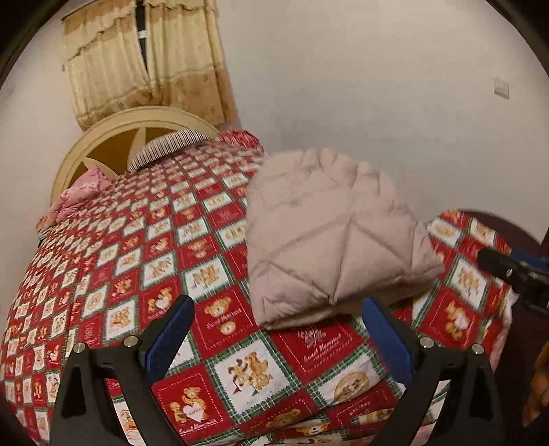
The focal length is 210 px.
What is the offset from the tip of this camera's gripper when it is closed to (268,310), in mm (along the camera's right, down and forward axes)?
(-10, 53, 108)

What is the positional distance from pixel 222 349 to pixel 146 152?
1518 mm

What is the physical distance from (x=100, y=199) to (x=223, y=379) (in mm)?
1359

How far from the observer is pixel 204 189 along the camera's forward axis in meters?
0.686

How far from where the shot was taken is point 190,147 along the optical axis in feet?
4.522

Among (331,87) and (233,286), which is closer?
(233,286)

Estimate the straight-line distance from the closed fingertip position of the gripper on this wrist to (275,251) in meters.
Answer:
0.122

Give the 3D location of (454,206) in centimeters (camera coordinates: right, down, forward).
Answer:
(103.3, -17.3, 90.4)

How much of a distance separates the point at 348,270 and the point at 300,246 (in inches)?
2.39

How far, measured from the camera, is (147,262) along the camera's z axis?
1.374ft

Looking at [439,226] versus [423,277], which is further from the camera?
[439,226]

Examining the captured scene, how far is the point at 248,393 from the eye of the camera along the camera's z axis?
0.196 meters

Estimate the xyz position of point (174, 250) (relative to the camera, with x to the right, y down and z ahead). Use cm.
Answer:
(-23.3, 3.2, 44.2)

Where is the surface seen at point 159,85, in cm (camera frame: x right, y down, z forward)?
(-100.7, -128.8, 125.5)

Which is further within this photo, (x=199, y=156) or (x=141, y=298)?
(x=199, y=156)

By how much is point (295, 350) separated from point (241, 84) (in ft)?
7.094

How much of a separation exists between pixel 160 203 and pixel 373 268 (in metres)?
0.720

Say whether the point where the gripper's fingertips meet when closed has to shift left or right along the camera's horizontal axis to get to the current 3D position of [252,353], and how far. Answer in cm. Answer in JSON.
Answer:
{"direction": "left", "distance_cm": 3.1}

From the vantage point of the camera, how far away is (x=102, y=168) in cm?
129.3

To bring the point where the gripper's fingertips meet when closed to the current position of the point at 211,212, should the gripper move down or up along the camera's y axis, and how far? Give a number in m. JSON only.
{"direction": "up", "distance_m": 0.099}

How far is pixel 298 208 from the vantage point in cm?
28.3

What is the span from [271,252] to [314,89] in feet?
5.404

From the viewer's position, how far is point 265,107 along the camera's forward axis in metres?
1.865

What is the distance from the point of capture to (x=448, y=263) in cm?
27.6

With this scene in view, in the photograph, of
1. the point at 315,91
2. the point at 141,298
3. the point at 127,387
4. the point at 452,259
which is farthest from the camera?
the point at 315,91

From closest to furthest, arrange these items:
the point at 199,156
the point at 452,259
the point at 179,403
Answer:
the point at 179,403 < the point at 452,259 < the point at 199,156

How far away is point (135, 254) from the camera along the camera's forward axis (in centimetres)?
45.3
